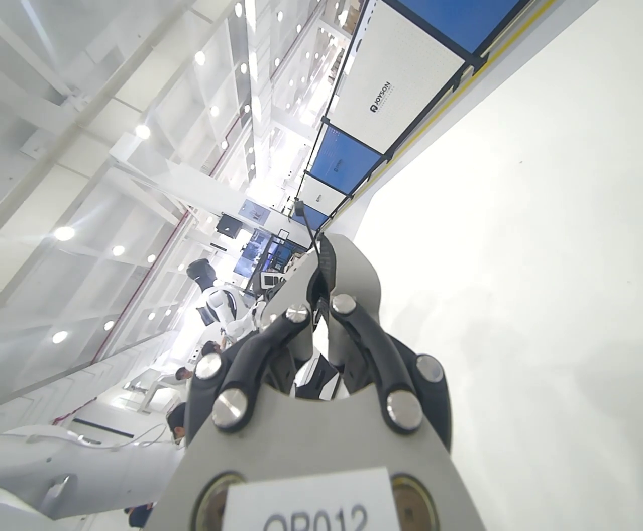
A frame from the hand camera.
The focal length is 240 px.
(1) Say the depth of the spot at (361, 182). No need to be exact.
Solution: 3.76 metres
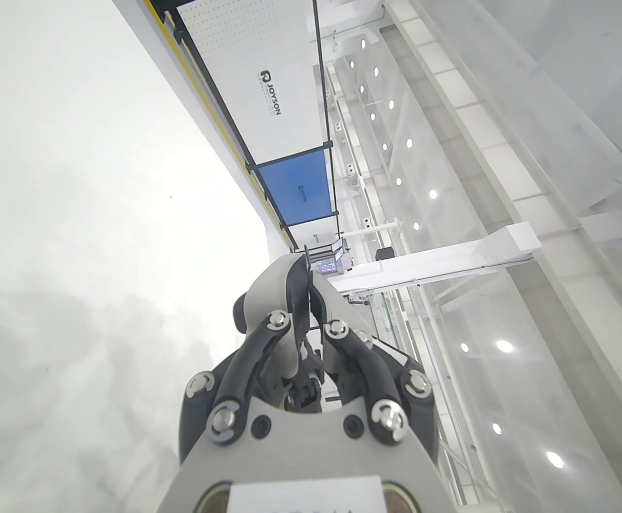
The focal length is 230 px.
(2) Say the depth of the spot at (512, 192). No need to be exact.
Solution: 2.86 metres
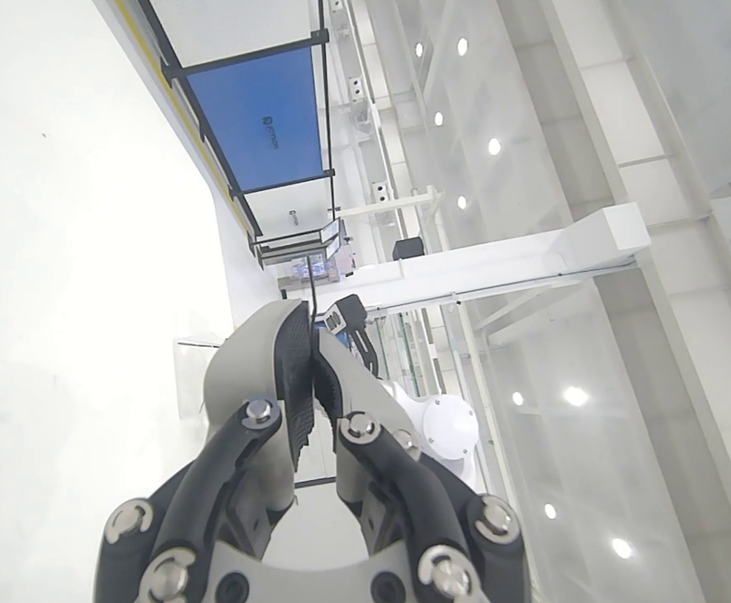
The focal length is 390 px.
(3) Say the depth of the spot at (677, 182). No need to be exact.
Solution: 3.33 metres
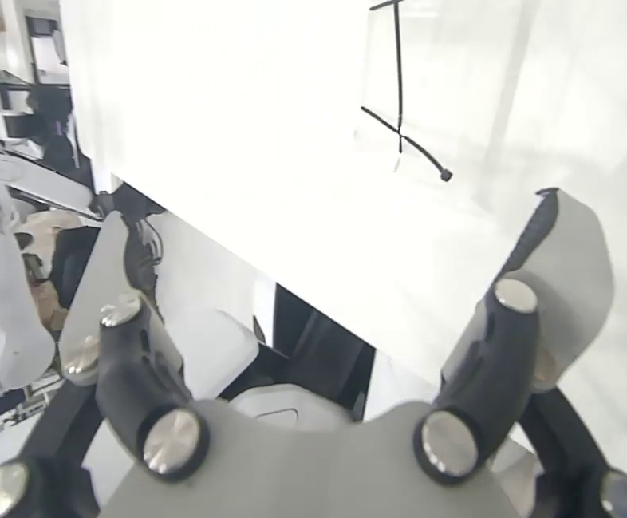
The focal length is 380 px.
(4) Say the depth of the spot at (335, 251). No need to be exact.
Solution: 0.28 metres
